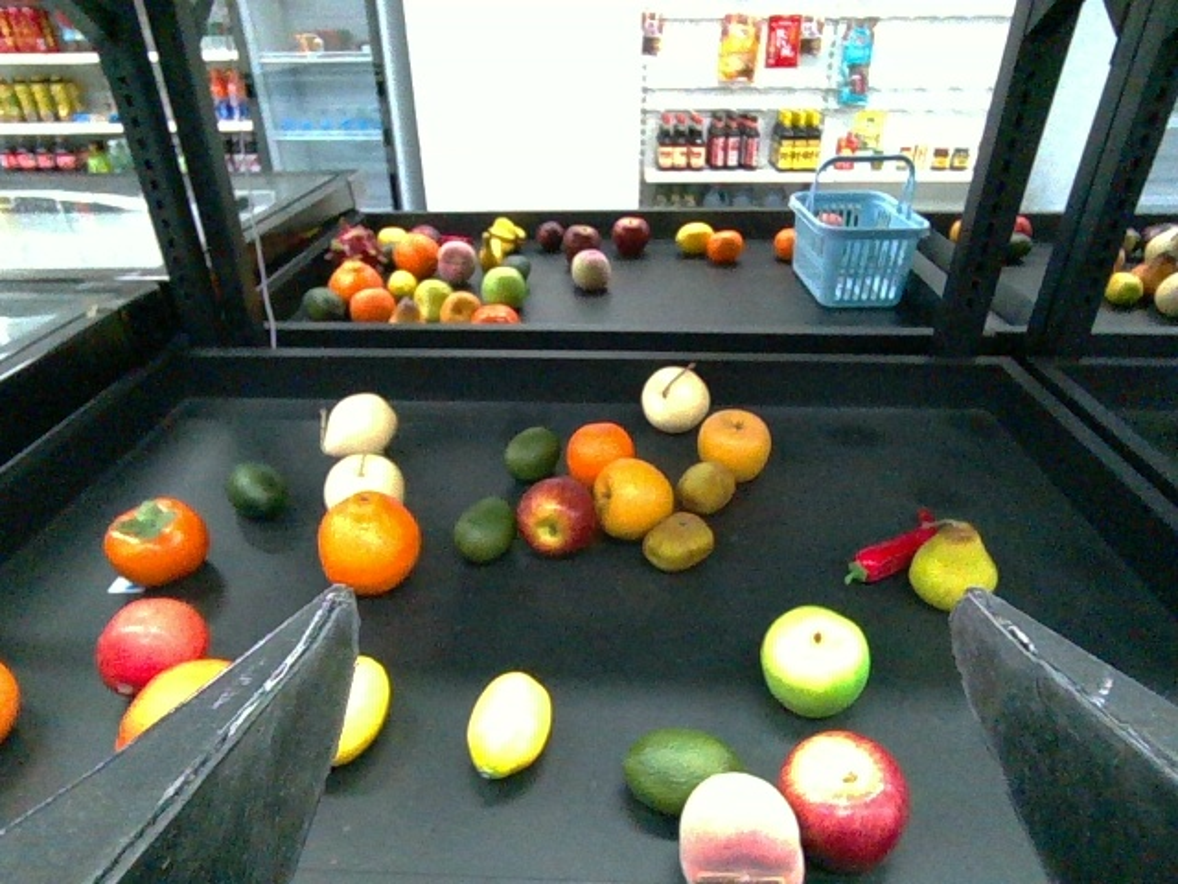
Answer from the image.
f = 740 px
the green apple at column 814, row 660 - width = 0.081 m
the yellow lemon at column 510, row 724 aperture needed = 0.060 m
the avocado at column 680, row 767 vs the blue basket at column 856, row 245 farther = the blue basket
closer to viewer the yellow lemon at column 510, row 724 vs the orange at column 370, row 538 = the yellow lemon
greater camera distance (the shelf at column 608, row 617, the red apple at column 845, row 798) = the shelf
